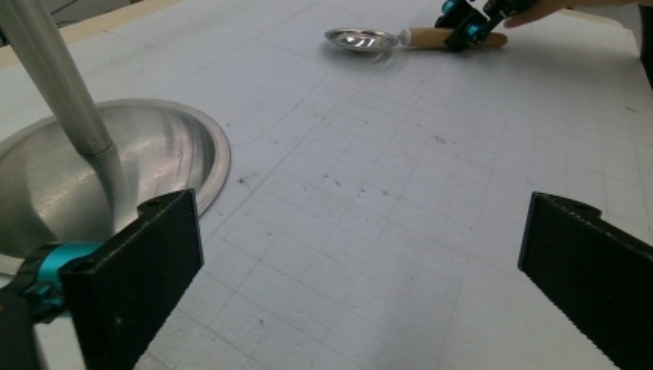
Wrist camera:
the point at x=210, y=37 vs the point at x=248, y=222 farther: point at x=210, y=37
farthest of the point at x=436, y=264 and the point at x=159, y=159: point at x=159, y=159
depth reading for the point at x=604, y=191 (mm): 226
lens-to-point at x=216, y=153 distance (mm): 219
